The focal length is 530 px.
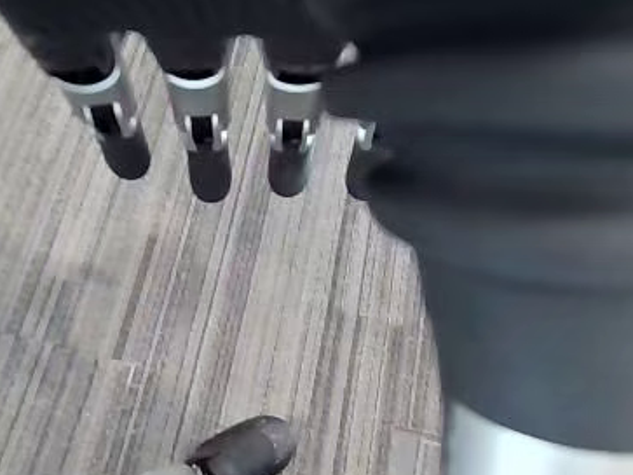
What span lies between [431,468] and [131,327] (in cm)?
35.1

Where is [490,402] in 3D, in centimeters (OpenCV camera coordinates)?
(1.8, 1.7, 5.5)

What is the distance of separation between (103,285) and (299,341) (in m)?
0.216

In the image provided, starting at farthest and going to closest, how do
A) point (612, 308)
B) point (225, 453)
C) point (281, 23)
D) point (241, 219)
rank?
point (241, 219) → point (225, 453) → point (281, 23) → point (612, 308)

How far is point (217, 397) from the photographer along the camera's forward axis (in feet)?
1.708

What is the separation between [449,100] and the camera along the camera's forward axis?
48 millimetres

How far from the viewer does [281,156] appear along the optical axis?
0.561 feet

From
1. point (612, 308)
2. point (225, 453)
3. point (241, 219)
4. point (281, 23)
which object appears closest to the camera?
point (612, 308)

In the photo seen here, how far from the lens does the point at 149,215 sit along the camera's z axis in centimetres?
56.3

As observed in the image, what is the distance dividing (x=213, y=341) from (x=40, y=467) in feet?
0.652

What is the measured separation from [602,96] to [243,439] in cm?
50.8

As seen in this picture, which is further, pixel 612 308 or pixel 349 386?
pixel 349 386

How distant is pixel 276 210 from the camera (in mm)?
612

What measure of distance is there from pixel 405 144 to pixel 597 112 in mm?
17

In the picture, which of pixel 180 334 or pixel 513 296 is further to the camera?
pixel 180 334

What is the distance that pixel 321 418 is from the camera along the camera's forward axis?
546mm

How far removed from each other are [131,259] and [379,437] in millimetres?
325

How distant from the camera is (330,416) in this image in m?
0.549

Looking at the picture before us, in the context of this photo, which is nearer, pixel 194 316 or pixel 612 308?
pixel 612 308

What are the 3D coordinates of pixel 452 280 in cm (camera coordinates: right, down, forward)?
(1.3, 0.4, 5.3)

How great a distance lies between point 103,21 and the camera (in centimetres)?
7.7

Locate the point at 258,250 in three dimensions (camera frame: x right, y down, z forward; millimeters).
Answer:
(-65, 16, 587)

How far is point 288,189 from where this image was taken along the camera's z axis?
19.1cm
